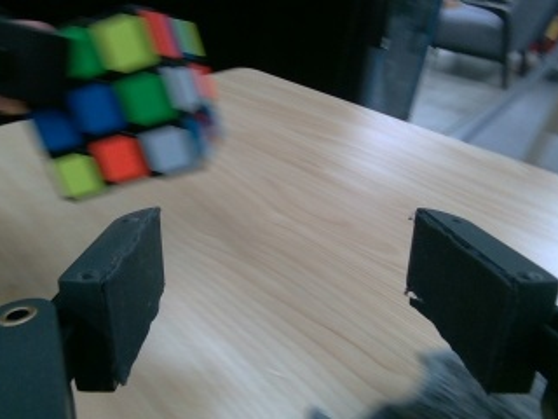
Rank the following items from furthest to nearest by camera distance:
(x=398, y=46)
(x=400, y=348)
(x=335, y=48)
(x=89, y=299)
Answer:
(x=398, y=46), (x=335, y=48), (x=400, y=348), (x=89, y=299)

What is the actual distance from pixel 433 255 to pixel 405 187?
298 millimetres

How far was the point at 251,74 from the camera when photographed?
0.633 m

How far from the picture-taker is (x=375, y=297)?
0.849ft

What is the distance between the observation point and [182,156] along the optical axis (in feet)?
0.441

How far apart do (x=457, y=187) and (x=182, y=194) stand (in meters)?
0.267

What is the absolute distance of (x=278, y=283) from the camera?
0.260 meters

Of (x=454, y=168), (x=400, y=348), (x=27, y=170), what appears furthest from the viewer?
(x=454, y=168)

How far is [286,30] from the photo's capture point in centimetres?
137.6

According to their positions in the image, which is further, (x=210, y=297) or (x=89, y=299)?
(x=210, y=297)

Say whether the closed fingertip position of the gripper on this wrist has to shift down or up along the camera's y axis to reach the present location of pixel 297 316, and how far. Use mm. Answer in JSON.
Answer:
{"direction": "down", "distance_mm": 61}

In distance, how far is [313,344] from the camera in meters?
0.224

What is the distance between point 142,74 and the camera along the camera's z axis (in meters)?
0.121

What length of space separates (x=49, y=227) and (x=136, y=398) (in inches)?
6.54

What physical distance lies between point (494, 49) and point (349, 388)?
300.0 centimetres

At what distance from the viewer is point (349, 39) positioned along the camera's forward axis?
4.250 ft

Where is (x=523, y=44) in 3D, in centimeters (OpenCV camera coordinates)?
(166.7, -112.6, 267.9)

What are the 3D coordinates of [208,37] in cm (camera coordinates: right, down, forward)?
(-23.9, -57.9, 126.0)

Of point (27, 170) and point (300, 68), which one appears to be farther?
point (300, 68)

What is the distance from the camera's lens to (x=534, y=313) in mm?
70

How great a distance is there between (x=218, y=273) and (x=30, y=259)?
135 mm

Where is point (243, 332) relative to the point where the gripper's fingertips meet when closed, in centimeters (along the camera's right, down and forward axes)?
(-2.3, 6.7, 11.4)

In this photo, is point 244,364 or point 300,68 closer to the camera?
point 244,364

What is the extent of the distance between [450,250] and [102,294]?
0.072 meters

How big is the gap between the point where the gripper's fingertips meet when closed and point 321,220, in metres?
0.213

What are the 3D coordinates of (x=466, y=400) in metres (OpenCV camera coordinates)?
(0.099, 0.101, 0.206)

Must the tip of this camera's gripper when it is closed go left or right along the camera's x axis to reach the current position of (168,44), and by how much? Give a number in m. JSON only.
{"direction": "left", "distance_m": 0.038}
